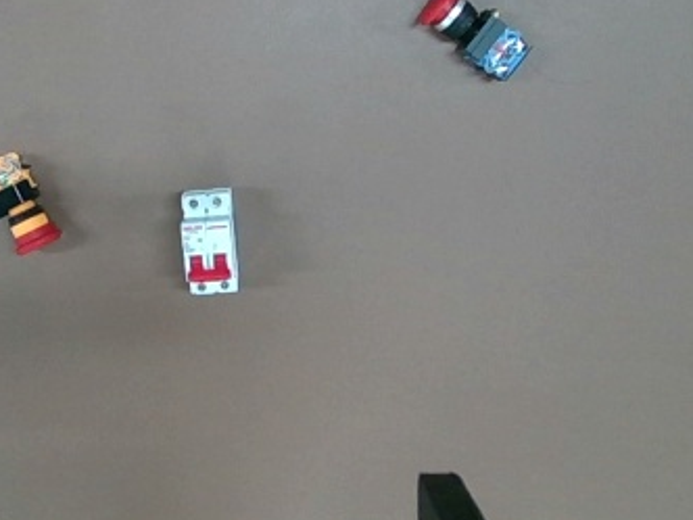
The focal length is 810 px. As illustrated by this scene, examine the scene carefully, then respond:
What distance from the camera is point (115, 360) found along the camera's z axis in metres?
0.662

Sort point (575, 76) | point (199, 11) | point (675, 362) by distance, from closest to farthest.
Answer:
1. point (199, 11)
2. point (575, 76)
3. point (675, 362)

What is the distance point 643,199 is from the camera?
672 mm

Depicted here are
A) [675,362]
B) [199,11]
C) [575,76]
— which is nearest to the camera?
[199,11]

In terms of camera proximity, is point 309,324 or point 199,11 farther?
point 309,324

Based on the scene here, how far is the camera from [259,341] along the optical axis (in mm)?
670

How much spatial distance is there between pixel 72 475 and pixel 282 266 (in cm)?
25.8

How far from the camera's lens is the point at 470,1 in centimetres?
62.2

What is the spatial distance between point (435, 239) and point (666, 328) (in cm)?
20.4

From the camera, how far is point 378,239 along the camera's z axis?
25.96 inches

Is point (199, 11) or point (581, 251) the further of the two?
point (581, 251)

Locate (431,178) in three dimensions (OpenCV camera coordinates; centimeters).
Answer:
(6.5, -6.5, 65.2)

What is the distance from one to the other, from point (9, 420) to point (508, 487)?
1.399ft

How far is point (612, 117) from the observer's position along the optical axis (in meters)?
0.654

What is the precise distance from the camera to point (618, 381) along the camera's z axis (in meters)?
0.708

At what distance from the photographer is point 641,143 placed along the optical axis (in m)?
0.661

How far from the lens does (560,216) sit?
66.9 centimetres

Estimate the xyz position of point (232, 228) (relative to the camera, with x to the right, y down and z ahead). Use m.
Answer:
(-0.084, -0.023, 0.590)

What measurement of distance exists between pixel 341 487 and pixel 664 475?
0.271 metres

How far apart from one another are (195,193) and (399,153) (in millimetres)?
165

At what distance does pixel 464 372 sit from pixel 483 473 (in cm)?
9.1

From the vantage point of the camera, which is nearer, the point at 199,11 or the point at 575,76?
the point at 199,11

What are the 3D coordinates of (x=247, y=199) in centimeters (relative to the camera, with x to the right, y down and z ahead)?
(-8.0, -4.9, 64.1)
